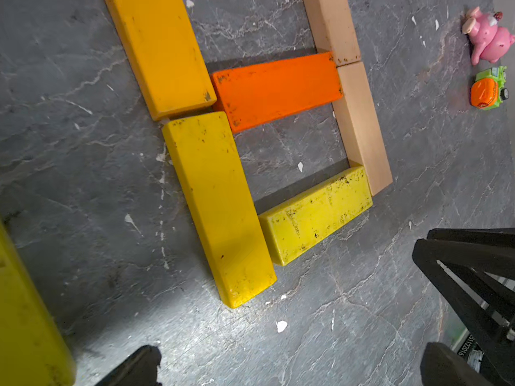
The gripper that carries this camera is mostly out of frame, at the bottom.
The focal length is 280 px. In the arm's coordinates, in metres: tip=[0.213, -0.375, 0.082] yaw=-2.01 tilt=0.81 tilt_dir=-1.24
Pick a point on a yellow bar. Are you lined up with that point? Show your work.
Yellow bar: at (297, 224)
Going straight down, the gripper lands at: (216, 316)
Offset right in the picture ~ 0.043 m
Offset up in the picture ~ 0.045 m
Picture right, in the arm's axes = (cos(yaw), sin(yaw)) = (cos(-2.01), sin(-2.01)) = (-0.425, -0.905)
Picture up, in the arm's axes = (-sin(yaw), cos(yaw)) = (0.905, -0.425)
Move = offset right * picture right + offset up * picture up = 0.043 * (-0.425, -0.905) + 0.045 * (0.905, -0.425) = (0.022, -0.058) m
Goal = tip + move = (0.213, -0.375) + (0.022, -0.058) = (0.235, -0.433) m
Length of the move = sqrt(0.022**2 + (-0.058)**2) = 0.062 m
Lined up (within 0.02 m)? 0.062 >= 0.02, so no
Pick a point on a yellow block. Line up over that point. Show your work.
Yellow block: at (198, 137)
Going straight down, the gripper lands at: (216, 316)
Offset right in the picture ~ -0.018 m
Offset up in the picture ~ 0.085 m
Picture right, in the arm's axes = (cos(yaw), sin(yaw)) = (cos(-2.01), sin(-2.01)) = (-0.425, -0.905)
Picture up, in the arm's axes = (-sin(yaw), cos(yaw)) = (0.905, -0.425)
Move = offset right * picture right + offset up * picture up = -0.018 * (-0.425, -0.905) + 0.085 * (0.905, -0.425) = (0.085, -0.020) m
Goal = tip + move = (0.213, -0.375) + (0.085, -0.020) = (0.298, -0.395) m
Length of the move = sqrt(0.085**2 + (-0.020)**2) = 0.087 m
Lined up to begin with (within 0.02 m)? 0.087 >= 0.02, so no
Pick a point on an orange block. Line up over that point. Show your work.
Orange block: at (264, 93)
Going straight down, the gripper lands at: (216, 316)
Offset right in the picture ~ 0.018 m
Offset up in the picture ~ 0.114 m
Picture right, in the arm's axes = (cos(yaw), sin(yaw)) = (cos(-2.01), sin(-2.01)) = (-0.425, -0.905)
Picture up, in the arm's axes = (-sin(yaw), cos(yaw)) = (0.905, -0.425)
Move = offset right * picture right + offset up * picture up = 0.018 * (-0.425, -0.905) + 0.114 * (0.905, -0.425) = (0.096, -0.065) m
Goal = tip + move = (0.213, -0.375) + (0.096, -0.065) = (0.309, -0.440) m
Length of the move = sqrt(0.096**2 + (-0.065)**2) = 0.116 m
Lined up to begin with (within 0.02 m)? 0.116 >= 0.02, so no
